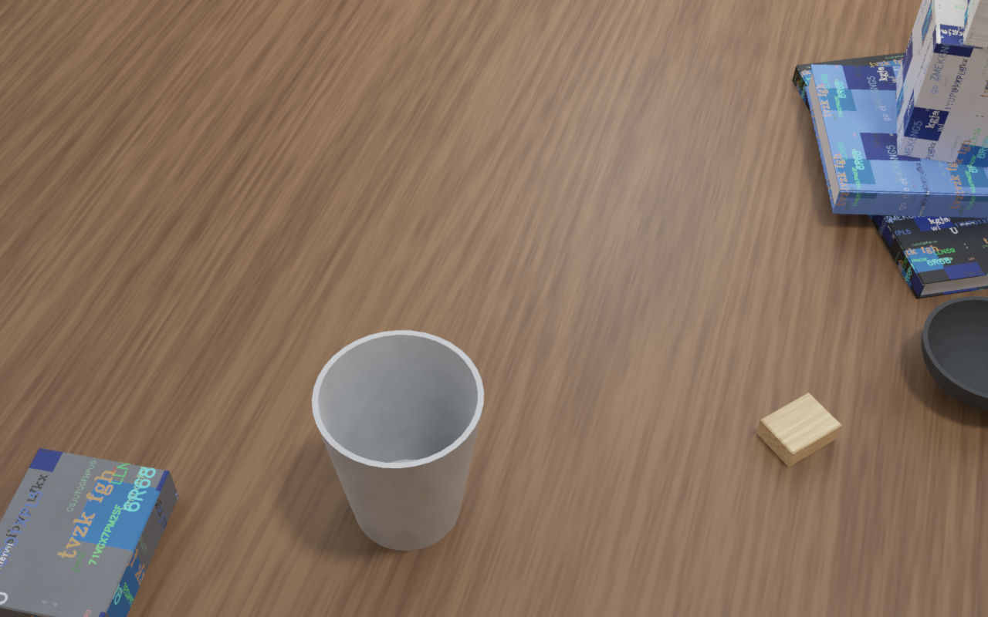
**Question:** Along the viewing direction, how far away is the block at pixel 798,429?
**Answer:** ~0.692 metres

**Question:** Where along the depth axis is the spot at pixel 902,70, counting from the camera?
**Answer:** ~0.851 metres

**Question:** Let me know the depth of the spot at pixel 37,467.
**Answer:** ~0.654 metres

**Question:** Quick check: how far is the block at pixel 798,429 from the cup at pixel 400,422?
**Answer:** ~0.232 metres

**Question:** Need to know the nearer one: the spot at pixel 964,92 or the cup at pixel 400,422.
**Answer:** the cup at pixel 400,422

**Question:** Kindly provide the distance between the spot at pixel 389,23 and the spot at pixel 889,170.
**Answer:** ~0.419 metres

